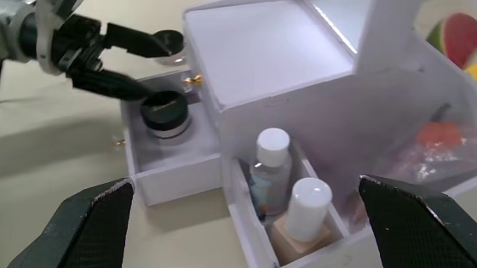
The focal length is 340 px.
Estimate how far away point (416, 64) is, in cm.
29.0
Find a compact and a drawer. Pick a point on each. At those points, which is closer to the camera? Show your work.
Compact: pixel (163, 111), depth: about 38.6 cm
Drawer: pixel (179, 168), depth: about 32.5 cm
Depths: 32.5 < 38.6
Closer to the camera: drawer
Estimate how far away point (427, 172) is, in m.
0.247
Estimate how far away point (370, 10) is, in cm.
23.7
